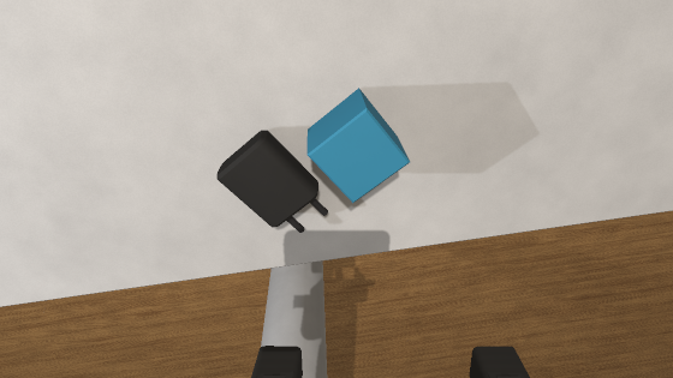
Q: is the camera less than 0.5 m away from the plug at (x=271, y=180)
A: yes
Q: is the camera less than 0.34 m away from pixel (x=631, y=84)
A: yes
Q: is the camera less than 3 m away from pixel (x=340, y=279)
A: yes
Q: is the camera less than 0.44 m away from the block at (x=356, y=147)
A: yes
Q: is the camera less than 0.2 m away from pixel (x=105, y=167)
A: no
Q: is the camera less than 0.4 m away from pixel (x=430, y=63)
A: yes
